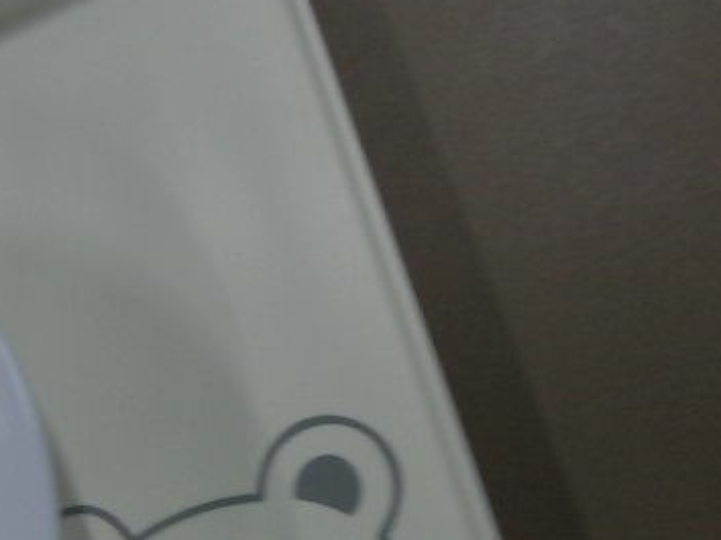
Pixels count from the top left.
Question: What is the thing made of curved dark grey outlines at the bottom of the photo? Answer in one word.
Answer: Drawing

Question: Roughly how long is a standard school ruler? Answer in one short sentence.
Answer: A standard school ruler is about 30 centimetres long.

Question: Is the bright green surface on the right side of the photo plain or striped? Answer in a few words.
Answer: It's brown, not green, and plain.

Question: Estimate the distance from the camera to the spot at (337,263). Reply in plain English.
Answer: Roughly 247 mm from the viewpoint.

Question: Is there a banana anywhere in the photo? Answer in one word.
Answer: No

